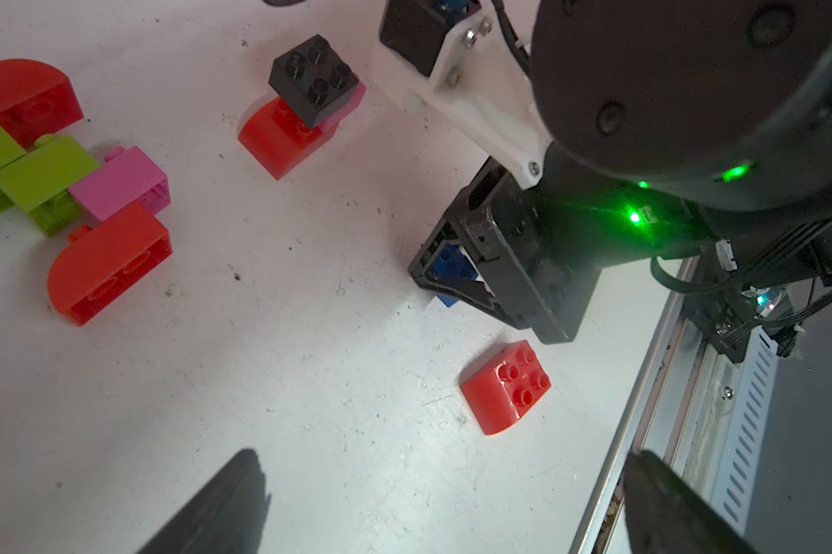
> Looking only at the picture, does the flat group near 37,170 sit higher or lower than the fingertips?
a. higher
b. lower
a.
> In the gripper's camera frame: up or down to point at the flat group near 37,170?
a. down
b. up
b.
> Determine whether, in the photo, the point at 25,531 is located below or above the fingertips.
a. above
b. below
b.
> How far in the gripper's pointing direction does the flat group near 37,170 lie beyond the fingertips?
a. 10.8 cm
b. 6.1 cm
a.
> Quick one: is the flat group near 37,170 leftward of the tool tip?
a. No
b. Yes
b.
